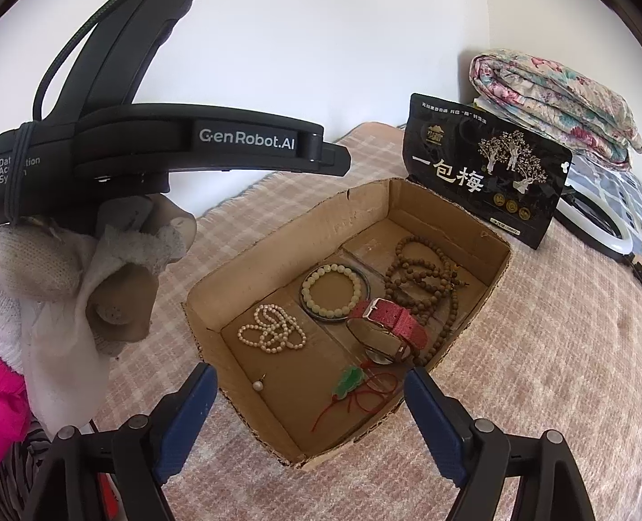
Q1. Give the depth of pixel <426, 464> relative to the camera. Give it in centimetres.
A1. It's roughly 15.3 cm from the lens.

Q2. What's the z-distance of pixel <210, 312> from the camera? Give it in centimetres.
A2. Looks like 23.6 cm.

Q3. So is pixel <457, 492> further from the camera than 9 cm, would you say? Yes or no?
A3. Yes.

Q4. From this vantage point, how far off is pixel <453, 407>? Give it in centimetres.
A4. The camera is 7.6 cm from pixel <453, 407>.

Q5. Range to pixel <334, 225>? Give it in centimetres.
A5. About 29.8 cm.

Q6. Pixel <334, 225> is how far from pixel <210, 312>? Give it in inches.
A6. It comes to 6.2 in.

